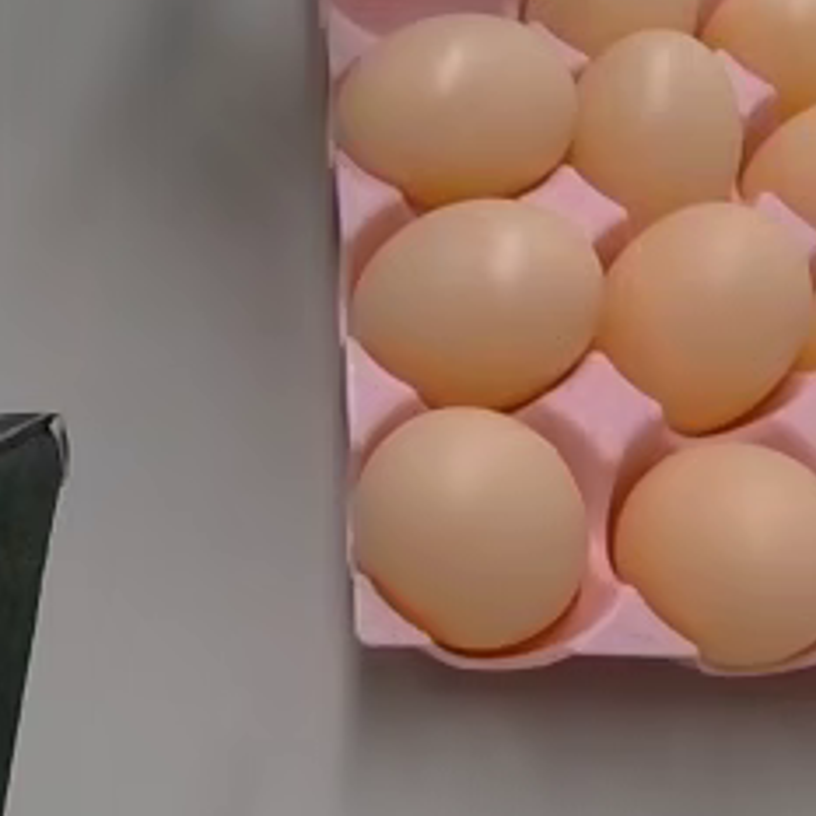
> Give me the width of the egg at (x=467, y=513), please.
4.2cm
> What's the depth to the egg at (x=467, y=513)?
22.5cm
